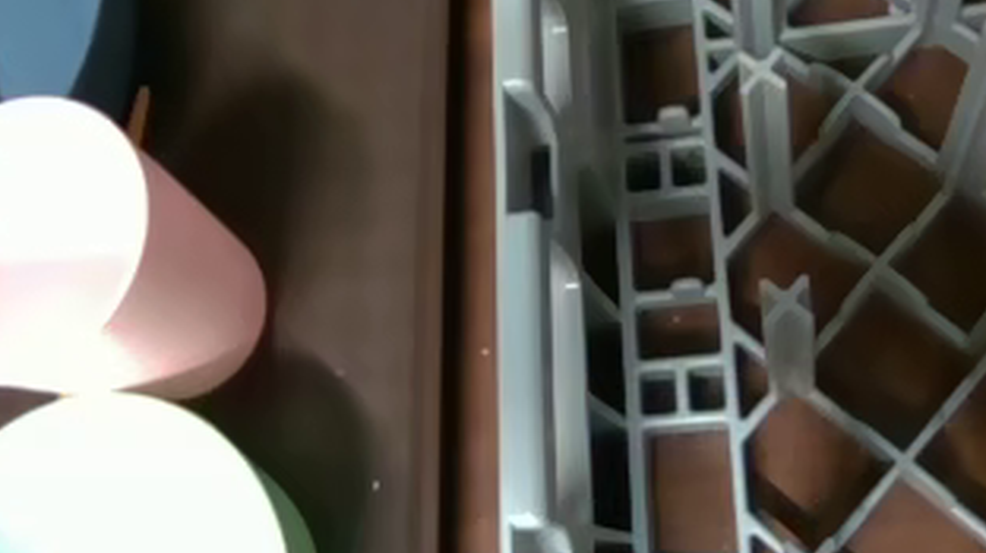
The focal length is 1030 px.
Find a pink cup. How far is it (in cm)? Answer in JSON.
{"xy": [71, 282], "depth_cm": 29.3}
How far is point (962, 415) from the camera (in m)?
0.28
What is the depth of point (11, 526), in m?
0.29
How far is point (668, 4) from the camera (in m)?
0.32
